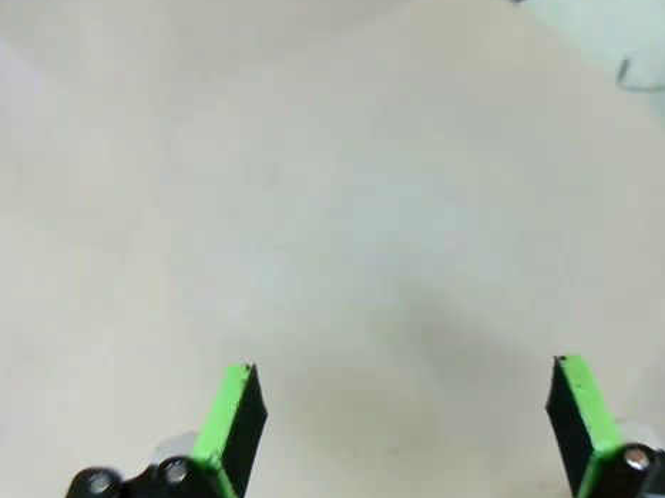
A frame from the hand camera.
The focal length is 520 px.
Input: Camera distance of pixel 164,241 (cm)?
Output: Approximately 33 centimetres.
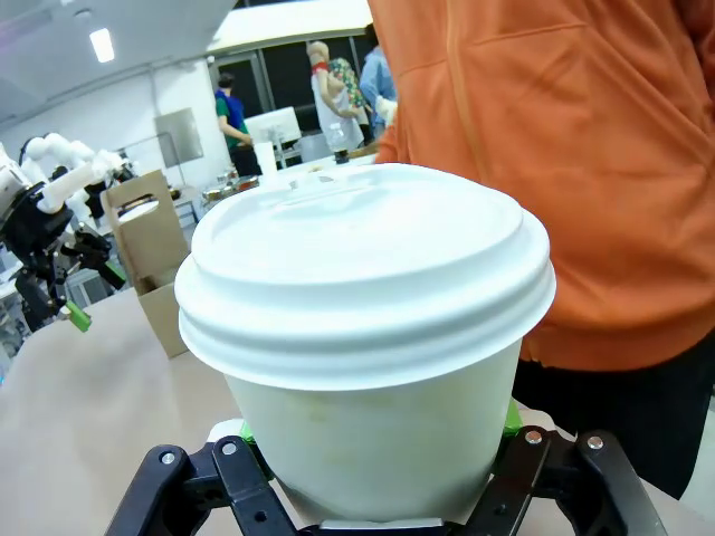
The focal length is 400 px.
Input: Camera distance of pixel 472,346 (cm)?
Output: Approximately 7 centimetres.
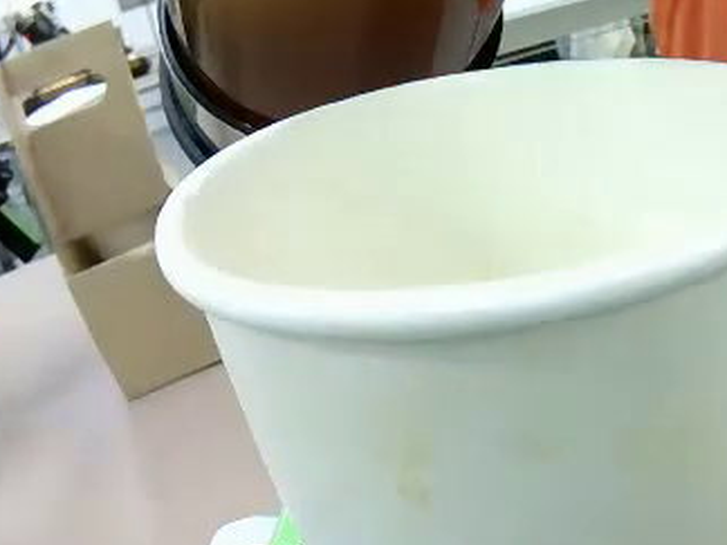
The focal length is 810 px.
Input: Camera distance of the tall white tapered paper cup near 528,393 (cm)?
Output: Approximately 7 centimetres.
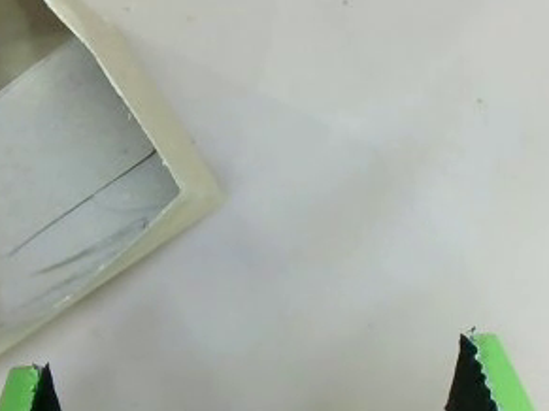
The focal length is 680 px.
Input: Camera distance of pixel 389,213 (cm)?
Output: Approximately 24 centimetres.
